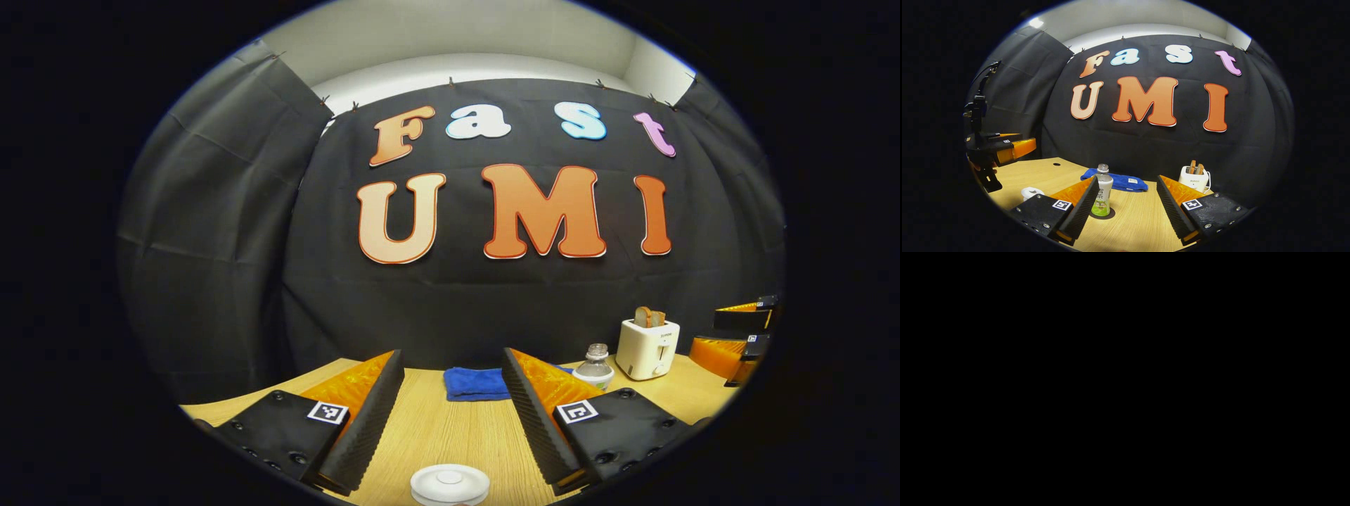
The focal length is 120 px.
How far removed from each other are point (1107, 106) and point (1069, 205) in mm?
635

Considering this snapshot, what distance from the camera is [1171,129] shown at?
0.504 metres

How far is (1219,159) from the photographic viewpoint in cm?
39.8

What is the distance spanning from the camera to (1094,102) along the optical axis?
2.296 feet

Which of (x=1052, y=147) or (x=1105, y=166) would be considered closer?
(x=1105, y=166)

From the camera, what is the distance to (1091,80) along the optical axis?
2.498 feet

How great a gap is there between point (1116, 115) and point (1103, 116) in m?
0.090

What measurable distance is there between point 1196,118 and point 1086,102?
684 mm

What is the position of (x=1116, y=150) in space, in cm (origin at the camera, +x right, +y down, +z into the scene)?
(-5.7, 13.3, 60.7)

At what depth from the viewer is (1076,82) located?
83.8 centimetres

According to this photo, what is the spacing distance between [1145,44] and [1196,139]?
86.5cm

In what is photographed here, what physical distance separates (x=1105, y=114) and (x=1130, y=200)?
52.7cm

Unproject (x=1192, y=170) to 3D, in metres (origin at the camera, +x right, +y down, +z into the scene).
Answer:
(0.263, 0.185, 0.362)

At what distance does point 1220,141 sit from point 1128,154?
487 millimetres

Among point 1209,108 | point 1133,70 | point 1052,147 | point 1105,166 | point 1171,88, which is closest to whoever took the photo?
point 1105,166

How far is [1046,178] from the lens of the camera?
408 mm

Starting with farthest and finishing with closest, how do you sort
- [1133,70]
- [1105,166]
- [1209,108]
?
[1133,70]
[1209,108]
[1105,166]

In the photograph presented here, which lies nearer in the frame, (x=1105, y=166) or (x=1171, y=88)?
(x=1105, y=166)

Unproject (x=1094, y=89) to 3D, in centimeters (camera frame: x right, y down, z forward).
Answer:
(-22.3, -31.6, 71.9)

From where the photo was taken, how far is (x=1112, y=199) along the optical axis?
1.217 feet

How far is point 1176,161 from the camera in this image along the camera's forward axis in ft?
1.618

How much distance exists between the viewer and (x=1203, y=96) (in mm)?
445

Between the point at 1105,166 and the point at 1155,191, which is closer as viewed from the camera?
the point at 1105,166
